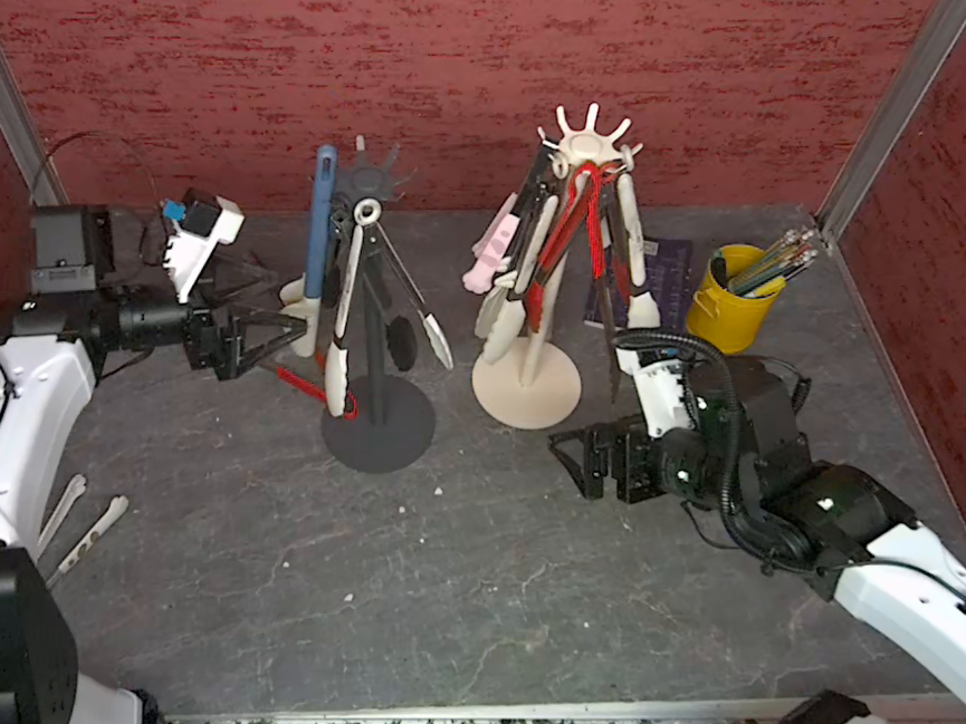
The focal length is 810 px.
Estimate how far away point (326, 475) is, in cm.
96.3
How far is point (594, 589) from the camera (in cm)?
88.2
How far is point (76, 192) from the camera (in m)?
1.232
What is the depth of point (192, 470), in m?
0.969
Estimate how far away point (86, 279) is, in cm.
64.7
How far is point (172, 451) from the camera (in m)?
0.983
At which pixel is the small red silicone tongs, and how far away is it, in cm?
(592, 173), 70.4 cm
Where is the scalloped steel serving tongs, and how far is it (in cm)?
(503, 309), 82.2 cm
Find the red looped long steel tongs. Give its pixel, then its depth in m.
(601, 177), 0.723 m
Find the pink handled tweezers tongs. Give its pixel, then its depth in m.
(490, 254), 0.800 m
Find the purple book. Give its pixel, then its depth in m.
(670, 268), 1.160 m
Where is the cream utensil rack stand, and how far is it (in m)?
(526, 385), 1.038 m
